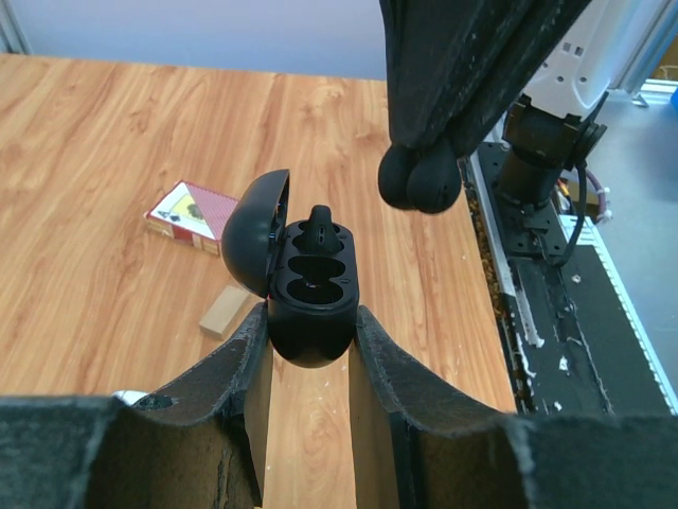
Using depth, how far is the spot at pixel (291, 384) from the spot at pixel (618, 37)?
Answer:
approx 389 mm
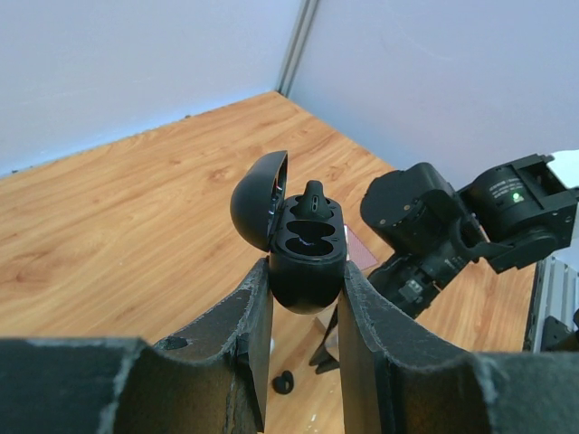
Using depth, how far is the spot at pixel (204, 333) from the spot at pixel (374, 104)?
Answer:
approx 885 mm
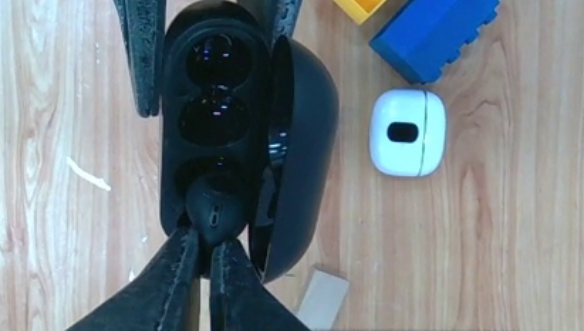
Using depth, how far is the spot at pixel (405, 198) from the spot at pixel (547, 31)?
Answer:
approx 140 mm
